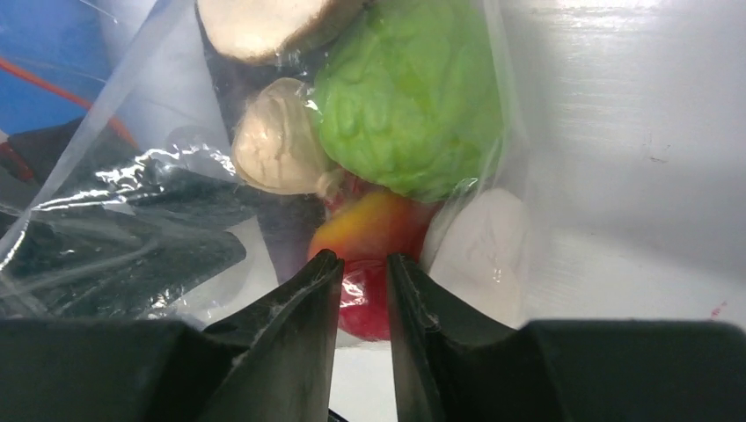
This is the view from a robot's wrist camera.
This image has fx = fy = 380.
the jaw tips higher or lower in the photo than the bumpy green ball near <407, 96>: lower
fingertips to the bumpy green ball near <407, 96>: 62mm
